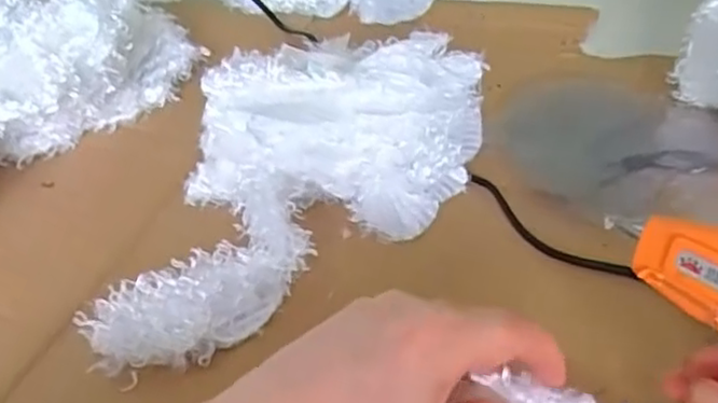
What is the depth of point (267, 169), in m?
0.374
